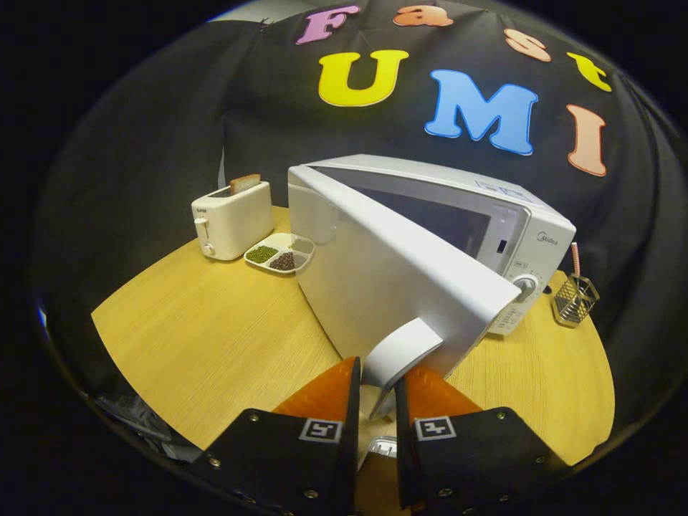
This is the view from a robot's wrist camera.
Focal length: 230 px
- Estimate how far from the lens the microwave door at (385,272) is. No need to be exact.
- 14 centimetres
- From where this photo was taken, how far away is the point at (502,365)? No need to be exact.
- 26 centimetres
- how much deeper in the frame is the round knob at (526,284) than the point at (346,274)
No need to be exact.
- 5 centimetres
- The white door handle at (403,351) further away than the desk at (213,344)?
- nope
